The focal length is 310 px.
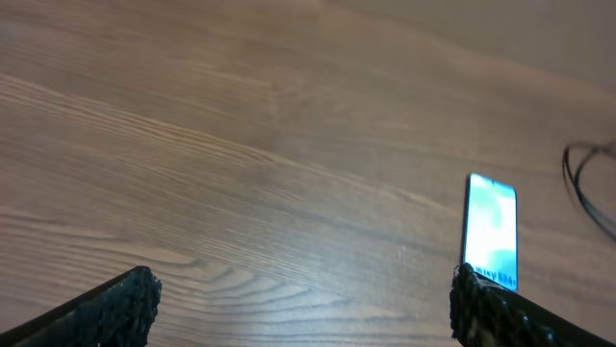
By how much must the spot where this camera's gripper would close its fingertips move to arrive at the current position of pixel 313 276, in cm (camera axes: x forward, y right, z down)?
(27.6, 0.6, 8.7)

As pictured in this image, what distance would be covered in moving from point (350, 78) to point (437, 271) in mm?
328

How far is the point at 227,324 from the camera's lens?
1.097 ft

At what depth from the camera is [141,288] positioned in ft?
0.29

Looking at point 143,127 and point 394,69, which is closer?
point 143,127

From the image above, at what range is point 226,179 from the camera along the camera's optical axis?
1.341ft

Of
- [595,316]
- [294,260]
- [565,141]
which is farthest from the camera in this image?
[565,141]

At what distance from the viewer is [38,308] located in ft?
1.03

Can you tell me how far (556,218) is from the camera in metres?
0.47

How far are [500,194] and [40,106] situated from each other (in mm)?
655

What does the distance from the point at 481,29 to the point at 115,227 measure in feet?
2.30

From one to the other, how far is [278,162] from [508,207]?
0.34m

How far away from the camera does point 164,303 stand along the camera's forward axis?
334 mm

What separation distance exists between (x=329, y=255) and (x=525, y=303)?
1.060 ft

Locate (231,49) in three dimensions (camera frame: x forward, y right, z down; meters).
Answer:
(0.515, -0.128, -0.205)

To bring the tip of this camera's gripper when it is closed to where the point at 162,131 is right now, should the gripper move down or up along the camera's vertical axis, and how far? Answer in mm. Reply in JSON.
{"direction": "up", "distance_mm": 92}

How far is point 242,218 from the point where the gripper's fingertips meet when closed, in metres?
0.31

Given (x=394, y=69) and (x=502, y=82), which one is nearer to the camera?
(x=394, y=69)

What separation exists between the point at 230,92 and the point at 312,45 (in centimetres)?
17.9

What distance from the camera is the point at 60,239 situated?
344mm

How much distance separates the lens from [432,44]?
61.2 centimetres

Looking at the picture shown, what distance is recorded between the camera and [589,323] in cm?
40.2

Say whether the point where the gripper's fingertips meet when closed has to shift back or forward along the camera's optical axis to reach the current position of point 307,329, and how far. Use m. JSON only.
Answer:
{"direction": "forward", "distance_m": 0.249}

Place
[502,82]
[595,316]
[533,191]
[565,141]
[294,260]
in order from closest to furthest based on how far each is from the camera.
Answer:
[294,260], [595,316], [533,191], [565,141], [502,82]

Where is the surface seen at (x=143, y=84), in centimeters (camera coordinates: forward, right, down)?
(45.5, -24.1, -13.1)

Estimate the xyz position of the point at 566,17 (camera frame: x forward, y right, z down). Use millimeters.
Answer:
(553, 460, -279)

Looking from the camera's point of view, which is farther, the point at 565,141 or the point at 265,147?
the point at 565,141
